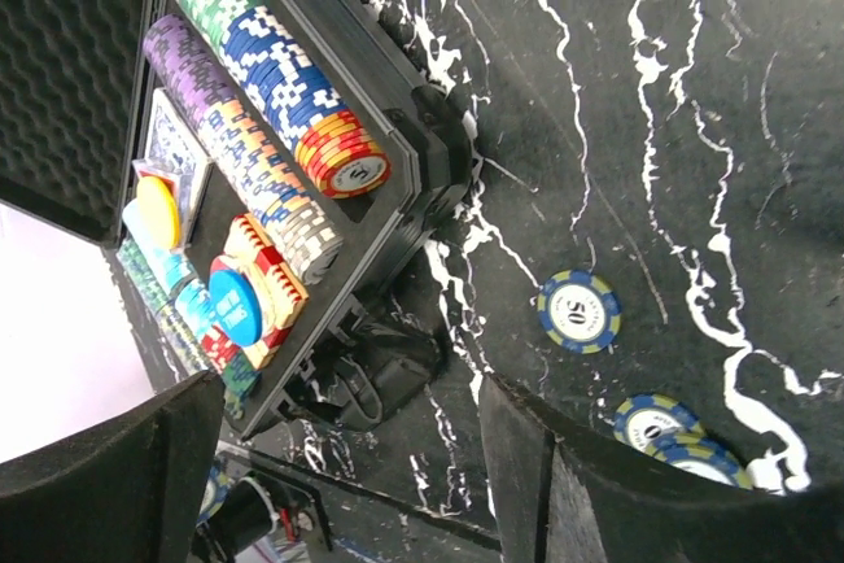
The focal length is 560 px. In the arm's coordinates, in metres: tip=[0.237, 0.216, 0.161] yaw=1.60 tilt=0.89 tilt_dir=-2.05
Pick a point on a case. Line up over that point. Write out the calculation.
Case: pixel (7, 84)
Where the gripper would land: (608, 248)
Offset right in the picture ≈ -0.432 m
Offset up in the picture ≈ 0.045 m
Picture right, in the arm's axes = (cos(yaw), sin(yaw)) = (cos(1.60), sin(1.60)) = (-0.029, 1.000)
Picture up, in the arm's axes = (-sin(yaw), cos(yaw)) = (-1.000, -0.029)
Move = offset right × picture right + offset up × picture up = -0.432 × (-0.029, 1.000) + 0.045 × (-1.000, -0.029) = (-0.032, -0.433) m
New position = tip + move = (0.237, 0.216) + (-0.032, -0.433) = (0.205, -0.217) m
Distance to move = √((-0.032)² + (-0.433)²) = 0.434 m
Lined up already (within 0.02 m)? 0.434 ≥ 0.02, so no
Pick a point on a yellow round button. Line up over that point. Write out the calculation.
Yellow round button: pixel (152, 193)
Where the gripper would land: (608, 248)
Offset right in the picture ≈ -0.274 m
Offset up in the picture ≈ -0.015 m, ignoring height (the point only appears above the landing spot because of the viewpoint)
Picture right, in the arm's axes = (cos(yaw), sin(yaw)) = (cos(1.60), sin(1.60)) = (-0.029, 1.000)
Picture up, in the arm's axes = (-sin(yaw), cos(yaw)) = (-1.000, -0.029)
Move = offset right × picture right + offset up × picture up = -0.274 × (-0.029, 1.000) + (-0.015) × (-1.000, -0.029) = (0.023, -0.274) m
New position = tip + move = (0.237, 0.216) + (0.023, -0.274) = (0.260, -0.058) m
Distance to move = √(0.023² + (-0.274)²) = 0.275 m
Lined up already (within 0.02 m)? 0.275 ≥ 0.02, so no
